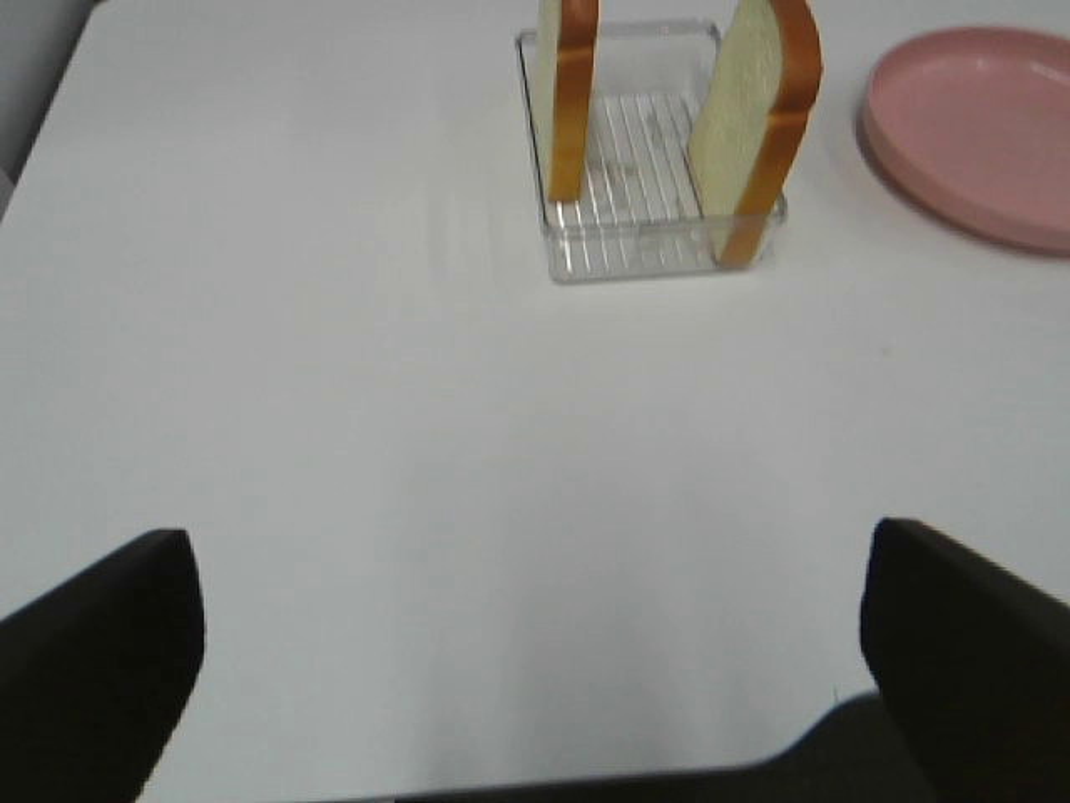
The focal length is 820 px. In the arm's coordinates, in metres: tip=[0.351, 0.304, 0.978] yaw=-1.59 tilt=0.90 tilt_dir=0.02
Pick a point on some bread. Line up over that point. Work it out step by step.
Bread: pixel (766, 76)
Spot straight below the gripper: (547, 756)
Error right in the picture ≈ 0.110 m
Error up in the picture ≈ 0.296 m
Picture right, in the arm's axes = (cos(yaw), sin(yaw)) = (cos(-1.59), sin(-1.59)) = (-0.019, -1.000)
Picture up, in the arm's axes = (-sin(yaw), cos(yaw)) = (1.000, -0.019)
Move = error right * picture right + error up * picture up = 0.110 * (-0.019, -1.000) + 0.296 * (1.000, -0.019) = (0.294, -0.116) m
Goal = tip + move = (0.351, 0.304) + (0.294, -0.116) = (0.645, 0.188) m
Length of the move = sqrt(0.294^2 + (-0.116)^2) = 0.316 m
Lined up before the move (within 0.02 m)? 0.316 >= 0.02, so no
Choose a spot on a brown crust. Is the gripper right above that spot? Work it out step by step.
Brown crust: pixel (570, 154)
Spot straight below the gripper: (547, 756)
Error right in the picture ≈ 0.016 m
Error up in the picture ≈ 0.316 m
Picture right, in the arm's axes = (cos(yaw), sin(yaw)) = (cos(-1.59), sin(-1.59)) = (-0.019, -1.000)
Picture up, in the arm's axes = (-sin(yaw), cos(yaw)) = (1.000, -0.019)
Move = error right * picture right + error up * picture up = 0.016 * (-0.019, -1.000) + 0.316 * (1.000, -0.019) = (0.316, -0.022) m
Goal = tip + move = (0.351, 0.304) + (0.316, -0.022) = (0.667, 0.282) m
Length of the move = sqrt(0.316^2 + (-0.022)^2) = 0.317 m
Lined up (within 0.02 m)? 0.317 >= 0.02, so no
